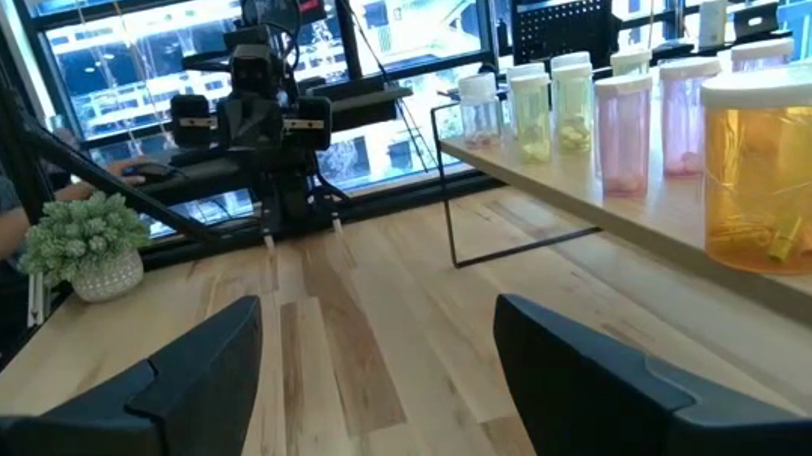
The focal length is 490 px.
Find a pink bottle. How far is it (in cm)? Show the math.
Pixel: (622, 92)
Endpoints: (623, 76), (623, 194)
Size in pixels = 194 - 76 = 118 px
Actual size ~ 6.4 cm
Depth = focal length * actual size / size in pixels = 490 * 6.4 / 118 = 26.6 cm
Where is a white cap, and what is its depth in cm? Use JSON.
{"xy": [693, 66], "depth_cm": 25.2}
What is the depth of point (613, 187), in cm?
27.1
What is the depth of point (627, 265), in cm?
48.2
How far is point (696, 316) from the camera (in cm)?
38.7
